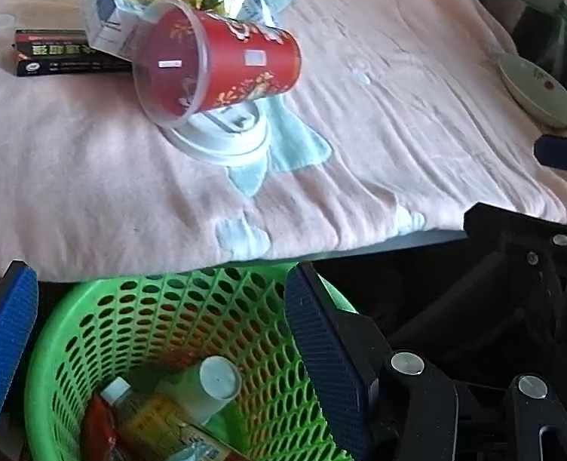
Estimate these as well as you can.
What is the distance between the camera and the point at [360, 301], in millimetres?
848 mm

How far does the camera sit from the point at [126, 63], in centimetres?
35 cm

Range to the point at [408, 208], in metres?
0.36 m

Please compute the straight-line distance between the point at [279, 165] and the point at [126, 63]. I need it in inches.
6 in

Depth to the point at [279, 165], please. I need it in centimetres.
37 cm

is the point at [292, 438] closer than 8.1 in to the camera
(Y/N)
N

